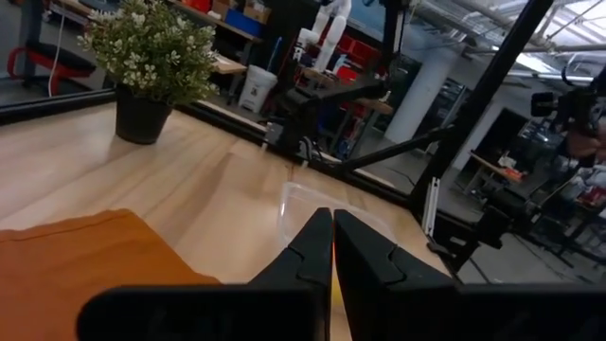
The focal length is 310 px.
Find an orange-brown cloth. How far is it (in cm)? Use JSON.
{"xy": [86, 256], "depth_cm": 27.0}
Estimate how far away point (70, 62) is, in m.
2.574
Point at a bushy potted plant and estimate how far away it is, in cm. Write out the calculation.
Location: (152, 57)
Edges: (114, 81), (211, 42)
Apparent size = √((211 - 114)² + (81 - 42)²) = 105 px
Real size ≈ 14.9 cm
Depth = focal length × real size / apparent size = 310 × 14.9 / 105 = 44.0 cm
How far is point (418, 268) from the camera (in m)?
0.064
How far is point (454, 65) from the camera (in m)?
4.750
